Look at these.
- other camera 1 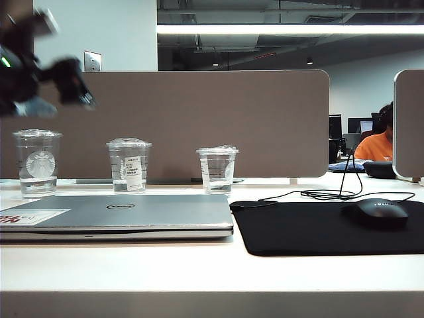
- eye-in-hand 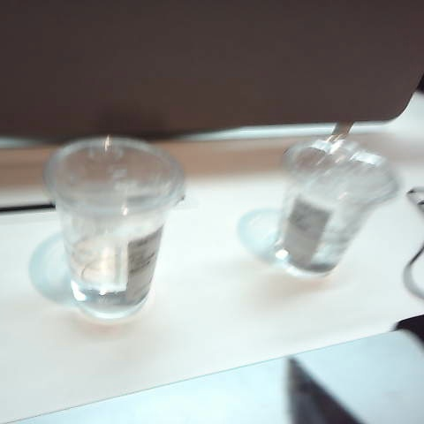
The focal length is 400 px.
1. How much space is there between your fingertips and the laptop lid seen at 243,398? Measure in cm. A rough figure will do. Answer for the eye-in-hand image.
19
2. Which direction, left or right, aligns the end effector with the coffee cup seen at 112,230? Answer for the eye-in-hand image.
left
